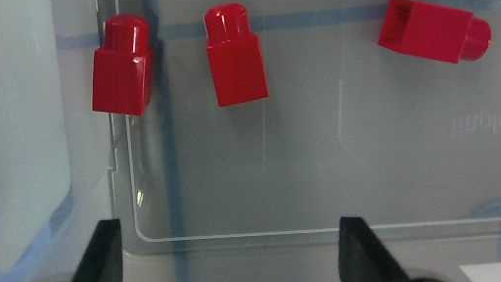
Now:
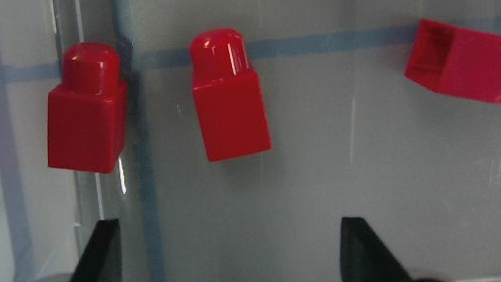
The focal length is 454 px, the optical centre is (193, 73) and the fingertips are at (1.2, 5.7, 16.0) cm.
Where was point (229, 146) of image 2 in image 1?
[235, 93]
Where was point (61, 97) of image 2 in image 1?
[104, 54]
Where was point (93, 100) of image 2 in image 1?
[128, 57]
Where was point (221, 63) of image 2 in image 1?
[229, 28]
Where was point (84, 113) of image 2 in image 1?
[122, 66]
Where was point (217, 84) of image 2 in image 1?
[226, 44]
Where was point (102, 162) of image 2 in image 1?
[134, 106]
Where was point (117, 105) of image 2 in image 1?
[147, 63]
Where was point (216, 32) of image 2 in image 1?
[225, 6]
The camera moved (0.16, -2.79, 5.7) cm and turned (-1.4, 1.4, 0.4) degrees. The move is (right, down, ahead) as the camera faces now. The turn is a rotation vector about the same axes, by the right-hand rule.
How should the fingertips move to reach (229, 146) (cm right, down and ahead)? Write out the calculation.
In image 1: (235, 93)
Lens distortion: small
Corrected for the turn = (235, 93) rotated by (1.4, -1.4, -0.4) degrees = (224, 82)
Disparity in y = 82 − 146 = -64 px
Pixels from centre = 82 − 73 = 9 px
Depth = (focal length × move down − pixels from centre × move ahead) ÷ disparity = (454 × (-2.79) − 9 × 5.7) ÷ (-64) = (-1266.66 − 51.3) ÷ (-64) = -1317.96 ÷ (-64) = 20.6 cm
Right of the camera = (x − centre x) × depth ÷ focal length = (229 − 193) × 20.6 ÷ 454 = 1.6 cm
Down from the camera = (y − centre y) × depth ÷ focal length = (146 − 73) × 20.6 ÷ 454 = 3.3 cm
From the fingertips = (right, down, depth) − fingertips = (1.6, 3.3, 20.6) − (1.2, 5.7, 16.0) = (0.4, -2.4, 4.6) cm
Between the fingers? no
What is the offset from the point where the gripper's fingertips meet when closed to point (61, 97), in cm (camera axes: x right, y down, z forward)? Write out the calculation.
In image 1: (104, 54)
Lens distortion: small
Corrected for the turn = (104, 54) rotated by (1.4, -1.4, -0.4) degrees = (92, 43)
Disparity in y = 43 − 97 = -54 px
Pixels from centre = 43 − 73 = -30 px
Depth = (focal length × move down − pixels from centre × move ahead) ÷ disparity = (454 × (-2.79) − (-30) × 5.7) ÷ (-54) = (-1266.66 − (-171)) ÷ (-54) = -1095.66 ÷ (-54) = 20.3 cm
Right of the camera = (x − centre x) × depth ÷ focal length = (61 − 193) × 20.3 ÷ 454 = -5.9 cm
Down from the camera = (y − centre y) × depth ÷ focal length = (97 − 73) × 20.3 ÷ 454 = 1.1 cm
From the fingertips = (right, down, depth) − fingertips = (-5.9, 1.1, 20.3) − (1.2, 5.7, 16.0) = (-7.1, -4.6, 4.3) cm
Between the fingers? no
